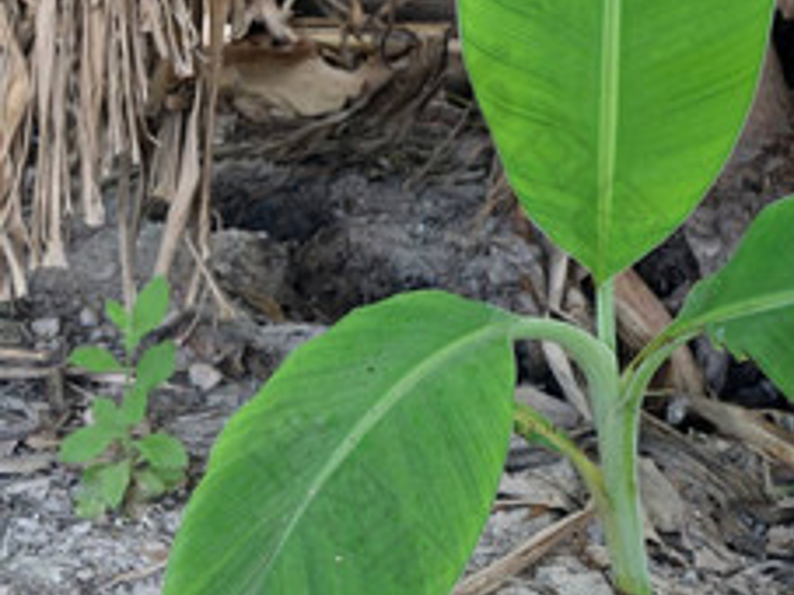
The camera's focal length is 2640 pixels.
**Question:** Not the length, the width: how wide is the green weed sprout seen at (127, 411)?
**Answer:** 0.07m.

**Question:** Roughly how long would you say the green weed sprout seen at (127, 411) is?
**Answer:** 0.17m.

**Question:** How far off is the plant stem seen at (617, 498) from the green weed sprout seen at (127, 411)?
**Answer:** 0.46m.

